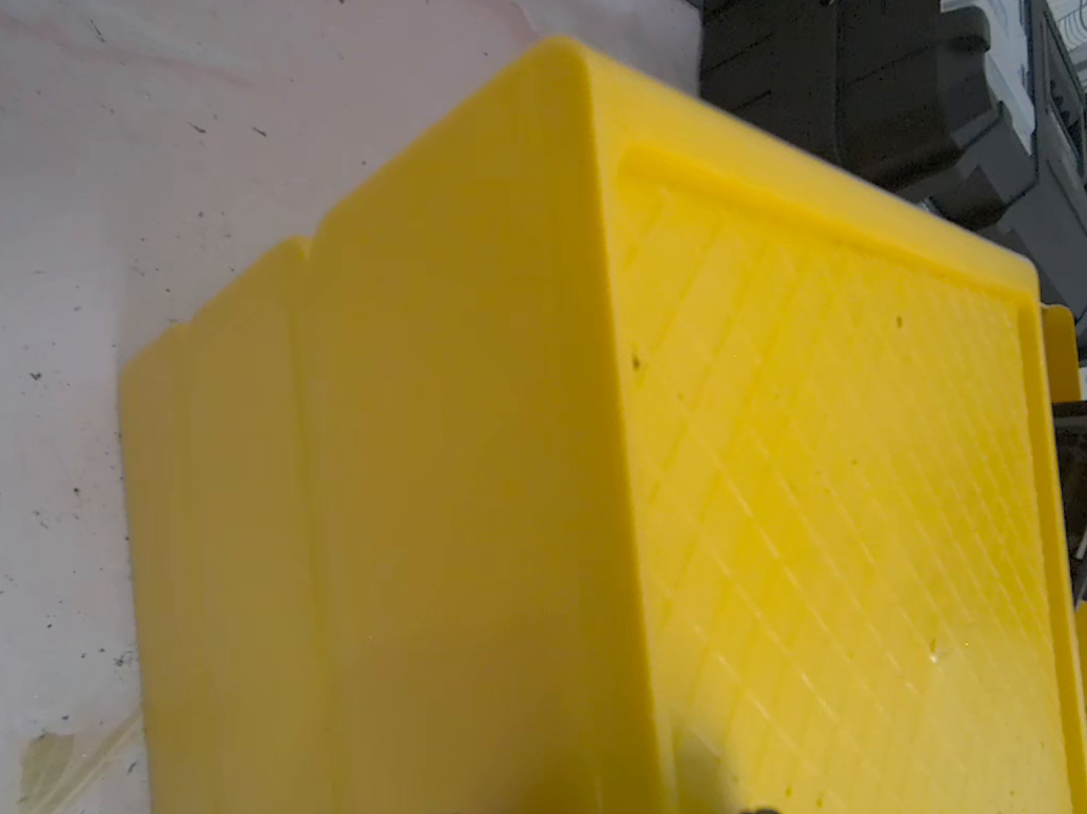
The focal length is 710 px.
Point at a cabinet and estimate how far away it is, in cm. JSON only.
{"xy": [834, 521], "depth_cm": 12.2}
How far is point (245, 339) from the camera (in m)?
0.150
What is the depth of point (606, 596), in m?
0.081
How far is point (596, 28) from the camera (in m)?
0.415
